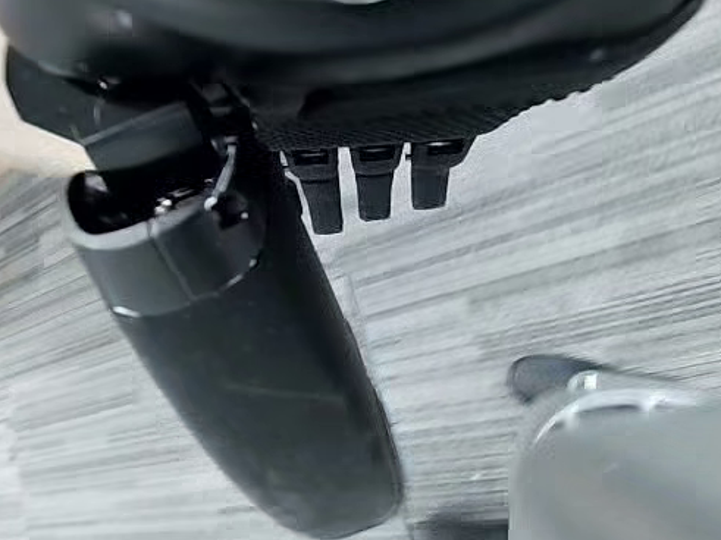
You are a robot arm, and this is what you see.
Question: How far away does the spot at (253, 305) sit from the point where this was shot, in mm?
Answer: The range from the camera to the spot at (253, 305) is 66 millimetres.

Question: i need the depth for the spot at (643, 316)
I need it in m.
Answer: Relative to the camera, the spot at (643, 316) sits at a depth of 0.551 metres.

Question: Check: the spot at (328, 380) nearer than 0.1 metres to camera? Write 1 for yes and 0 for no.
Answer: 1

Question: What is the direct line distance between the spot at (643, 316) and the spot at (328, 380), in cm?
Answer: The straight-line distance between the spot at (643, 316) and the spot at (328, 380) is 57.8 centimetres.

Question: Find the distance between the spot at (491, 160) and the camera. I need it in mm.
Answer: From the lens, the spot at (491, 160) is about 613 millimetres away.

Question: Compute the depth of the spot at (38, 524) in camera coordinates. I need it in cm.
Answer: The spot at (38, 524) is at a depth of 93.7 centimetres.

